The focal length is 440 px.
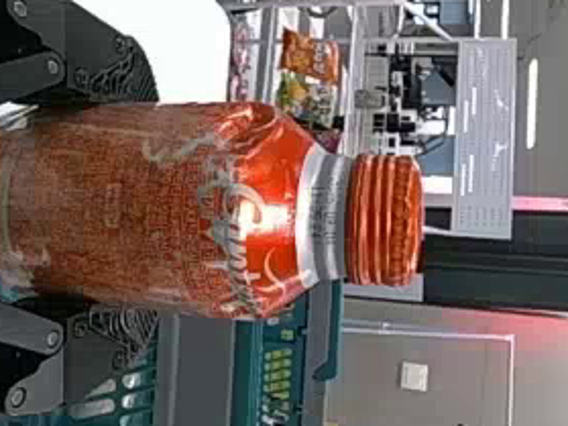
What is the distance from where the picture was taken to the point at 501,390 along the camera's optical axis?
6.638 ft

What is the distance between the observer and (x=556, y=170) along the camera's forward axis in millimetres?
4552

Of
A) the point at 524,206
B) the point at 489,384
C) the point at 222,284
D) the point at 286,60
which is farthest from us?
the point at 489,384

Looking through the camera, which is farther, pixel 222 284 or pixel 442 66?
pixel 442 66

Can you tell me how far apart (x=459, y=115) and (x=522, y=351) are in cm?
123.4

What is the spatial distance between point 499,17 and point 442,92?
1.576m

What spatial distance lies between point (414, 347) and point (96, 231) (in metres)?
2.236

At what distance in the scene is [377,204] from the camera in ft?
0.418

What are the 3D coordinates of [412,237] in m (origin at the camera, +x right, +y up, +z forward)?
(0.038, -0.007, 0.128)

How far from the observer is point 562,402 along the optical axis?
192.8cm

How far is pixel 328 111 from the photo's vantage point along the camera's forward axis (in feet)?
5.224

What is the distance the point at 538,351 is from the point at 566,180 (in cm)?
301.1

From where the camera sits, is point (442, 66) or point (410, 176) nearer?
point (410, 176)

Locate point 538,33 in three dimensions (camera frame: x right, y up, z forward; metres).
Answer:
(3.492, 2.461, 5.686)

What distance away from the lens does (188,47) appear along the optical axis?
654mm

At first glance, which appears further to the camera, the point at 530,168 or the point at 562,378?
the point at 530,168

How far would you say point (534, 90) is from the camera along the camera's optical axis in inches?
220.37

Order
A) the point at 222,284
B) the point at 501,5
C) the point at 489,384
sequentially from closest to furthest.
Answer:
1. the point at 222,284
2. the point at 489,384
3. the point at 501,5

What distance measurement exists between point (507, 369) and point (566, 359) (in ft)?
0.865

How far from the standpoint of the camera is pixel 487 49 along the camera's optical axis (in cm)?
144.5

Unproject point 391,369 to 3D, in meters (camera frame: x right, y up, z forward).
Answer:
(0.541, -0.781, 2.174)

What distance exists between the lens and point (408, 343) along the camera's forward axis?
2158 millimetres

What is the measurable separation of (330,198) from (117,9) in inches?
19.10
